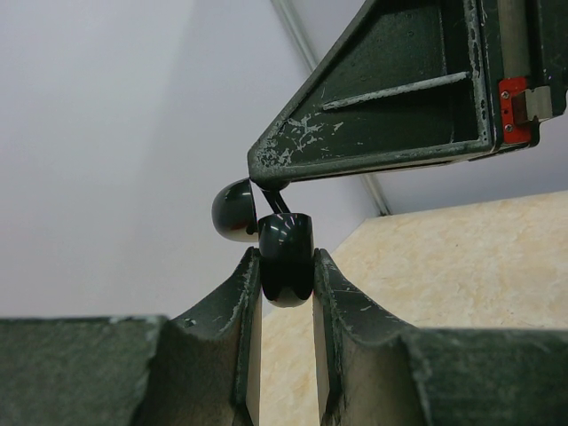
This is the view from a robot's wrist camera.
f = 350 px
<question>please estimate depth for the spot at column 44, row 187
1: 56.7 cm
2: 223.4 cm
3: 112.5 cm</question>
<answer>1</answer>
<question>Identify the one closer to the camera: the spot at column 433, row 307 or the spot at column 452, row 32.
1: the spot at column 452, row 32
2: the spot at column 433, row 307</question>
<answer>1</answer>
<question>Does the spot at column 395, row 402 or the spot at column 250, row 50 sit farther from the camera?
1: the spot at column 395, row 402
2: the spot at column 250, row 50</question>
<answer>2</answer>
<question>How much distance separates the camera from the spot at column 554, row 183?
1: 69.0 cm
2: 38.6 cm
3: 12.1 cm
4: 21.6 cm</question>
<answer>1</answer>
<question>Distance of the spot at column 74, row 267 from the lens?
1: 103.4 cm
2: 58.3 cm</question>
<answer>2</answer>
